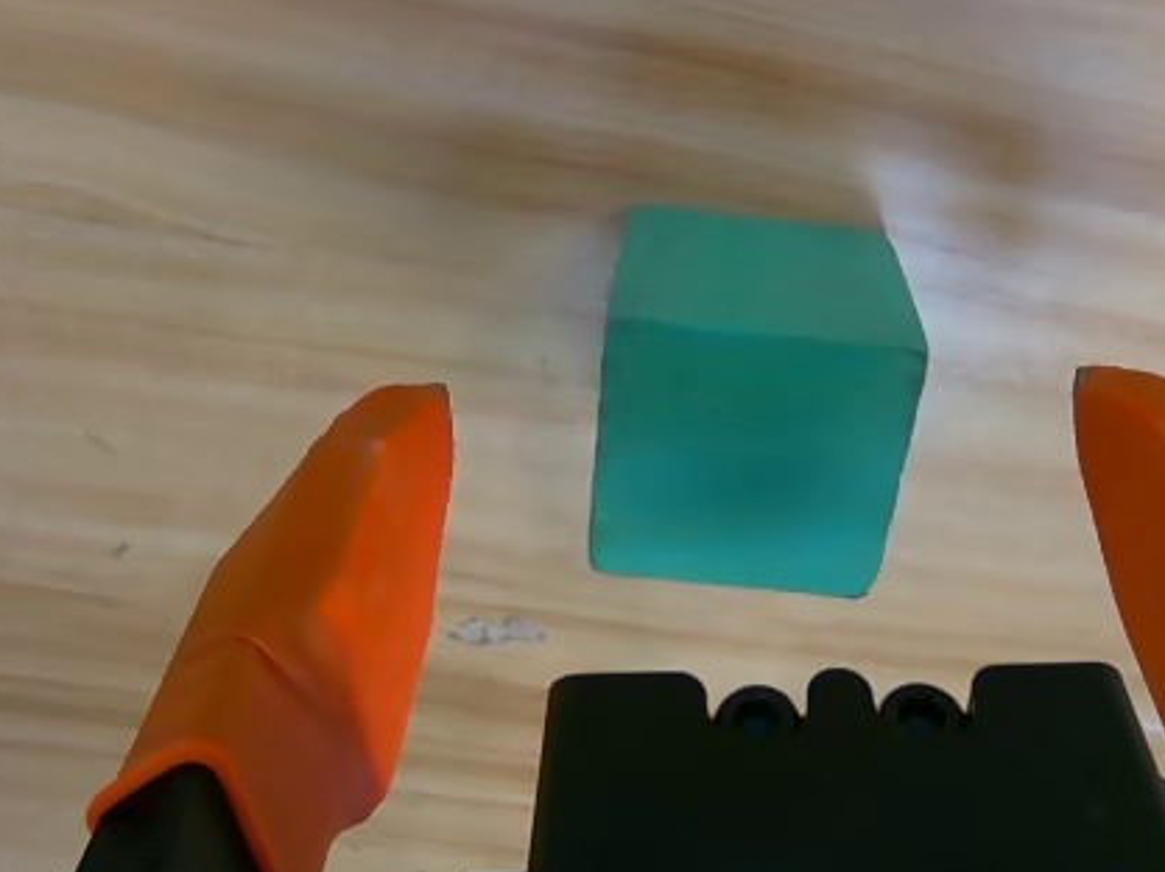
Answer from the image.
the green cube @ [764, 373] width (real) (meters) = 0.04
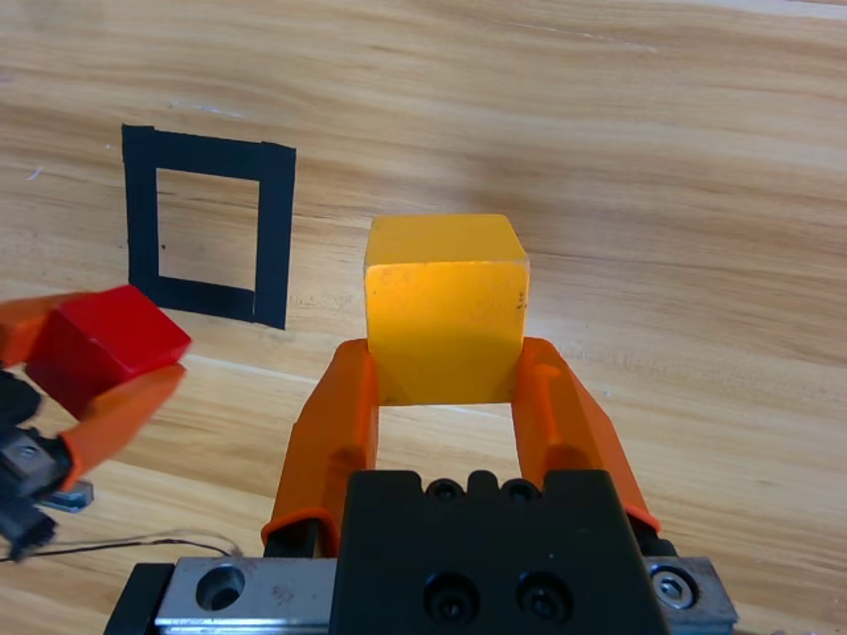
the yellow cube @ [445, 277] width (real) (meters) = 0.04
